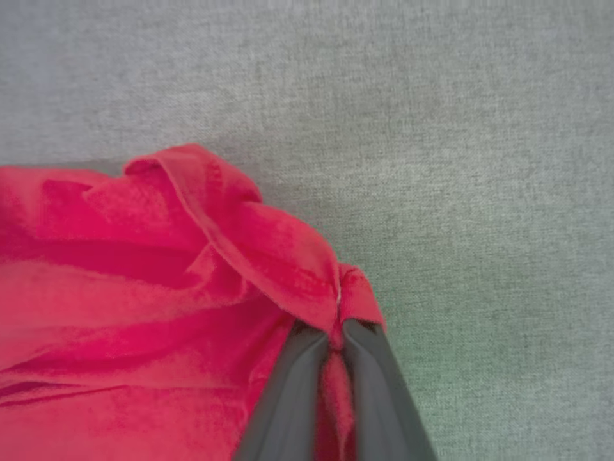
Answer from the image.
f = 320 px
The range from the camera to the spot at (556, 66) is 11.9 centimetres.
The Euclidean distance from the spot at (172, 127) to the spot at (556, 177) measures 15.5 centimetres.
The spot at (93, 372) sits 12.4 centimetres from the camera.
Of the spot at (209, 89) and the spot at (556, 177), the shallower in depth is the spot at (556, 177).
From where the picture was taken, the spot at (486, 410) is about 11.3 centimetres away.
